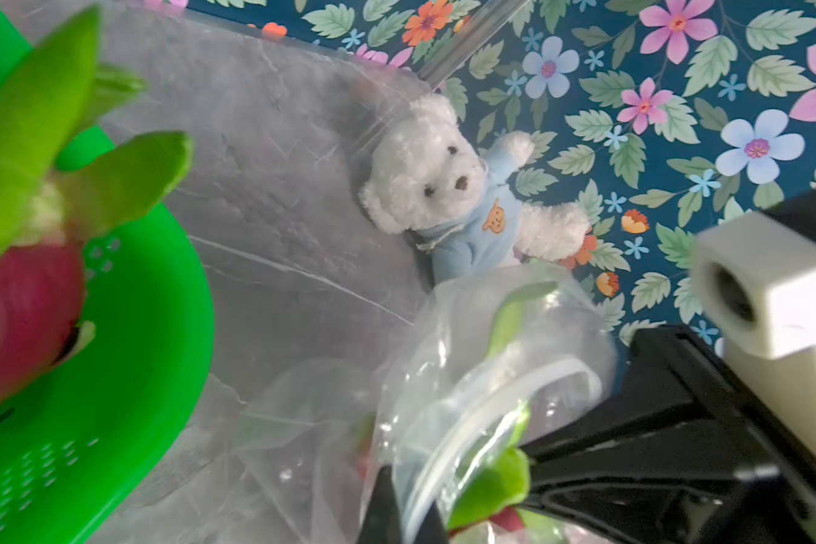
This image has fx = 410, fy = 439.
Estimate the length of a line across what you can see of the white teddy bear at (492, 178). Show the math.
True span ≈ 18.3 cm
Edge pixels: (426, 250), (530, 139)
Apparent span = √((530 − 426)² + (250 − 139)²) = 152 px
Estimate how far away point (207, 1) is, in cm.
41.0
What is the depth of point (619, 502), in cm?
16.2
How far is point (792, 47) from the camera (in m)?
0.510
